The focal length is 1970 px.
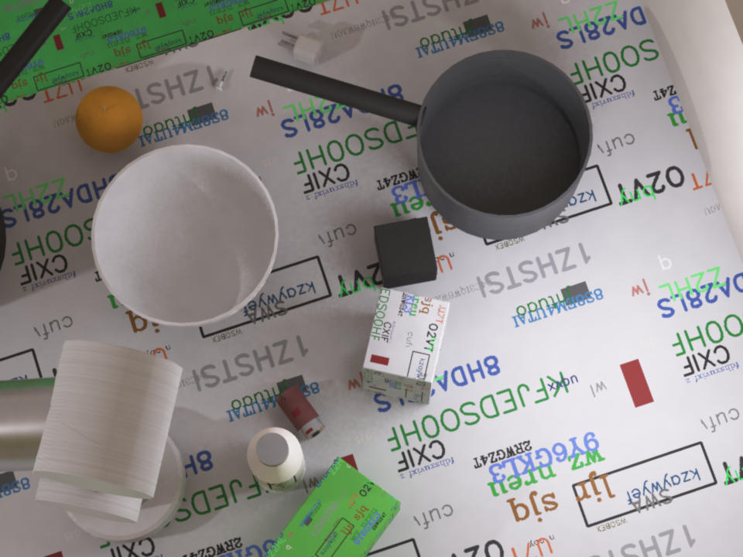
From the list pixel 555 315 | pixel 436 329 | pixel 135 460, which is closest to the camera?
pixel 135 460

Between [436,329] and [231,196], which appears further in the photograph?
[231,196]

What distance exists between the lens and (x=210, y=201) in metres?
1.966

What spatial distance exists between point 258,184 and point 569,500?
0.431 metres

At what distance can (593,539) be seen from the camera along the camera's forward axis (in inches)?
74.80

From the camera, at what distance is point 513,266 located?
1961 mm

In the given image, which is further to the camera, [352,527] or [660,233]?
[660,233]

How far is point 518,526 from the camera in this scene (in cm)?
190.3

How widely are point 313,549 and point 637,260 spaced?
439 mm

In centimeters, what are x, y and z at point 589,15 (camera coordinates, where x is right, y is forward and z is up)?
(22.4, 202.0, 27.0)

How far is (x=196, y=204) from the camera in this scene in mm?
1969

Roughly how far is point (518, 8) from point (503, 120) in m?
0.123

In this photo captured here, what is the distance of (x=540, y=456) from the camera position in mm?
1918

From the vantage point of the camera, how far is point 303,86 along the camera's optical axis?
6.188 ft

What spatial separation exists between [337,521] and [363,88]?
41.5 centimetres

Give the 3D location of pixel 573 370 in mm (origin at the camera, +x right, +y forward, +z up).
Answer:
(199, 1937, -90)

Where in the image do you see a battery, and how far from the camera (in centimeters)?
(300, 413), 190.3 centimeters

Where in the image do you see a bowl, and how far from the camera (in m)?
(185, 236), 1.966 m

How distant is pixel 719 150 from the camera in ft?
6.264
